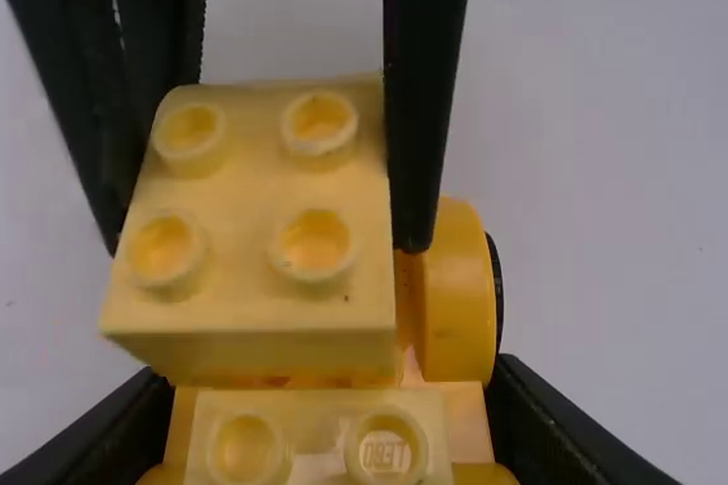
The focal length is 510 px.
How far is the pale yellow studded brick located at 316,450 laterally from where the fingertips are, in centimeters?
Centering the tool tip on the pale yellow studded brick located at 316,450 calls for a sideways translation of 0.2 centimeters to the left.
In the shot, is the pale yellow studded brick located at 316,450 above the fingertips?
No.
